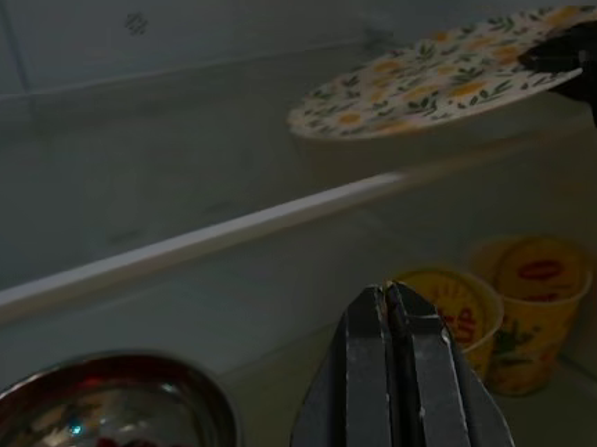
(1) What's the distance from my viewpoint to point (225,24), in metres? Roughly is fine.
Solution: 0.48
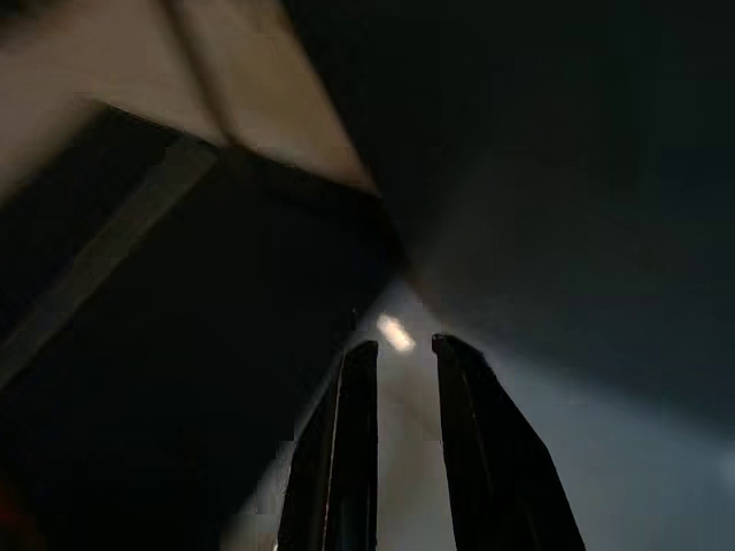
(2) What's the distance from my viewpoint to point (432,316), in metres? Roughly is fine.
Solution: 0.91
